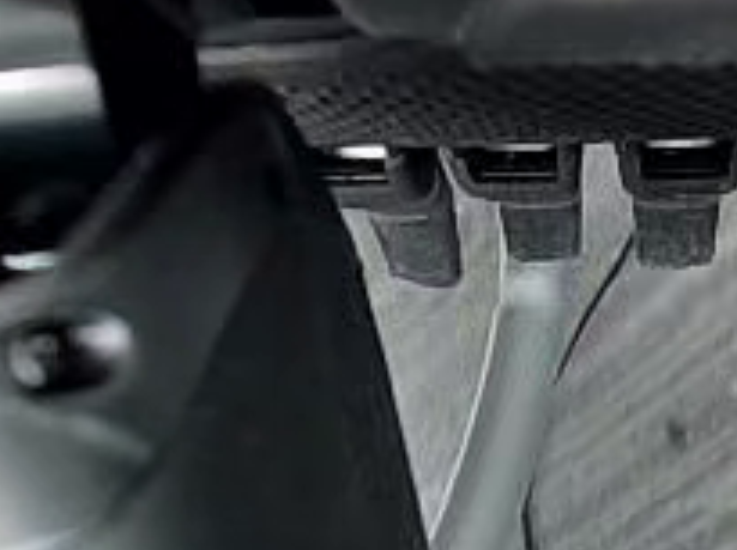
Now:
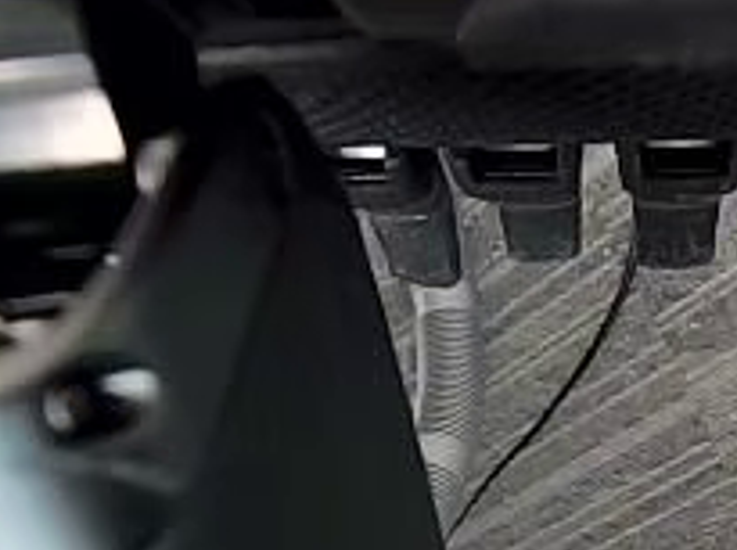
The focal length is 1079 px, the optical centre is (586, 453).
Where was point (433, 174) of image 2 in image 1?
on the gripper
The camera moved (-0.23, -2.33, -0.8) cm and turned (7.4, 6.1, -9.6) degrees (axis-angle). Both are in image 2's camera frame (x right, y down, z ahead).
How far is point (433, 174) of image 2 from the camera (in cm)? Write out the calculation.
Match in image 1: it moves with the camera, so can't triangulate
Depth: about 13.0 cm
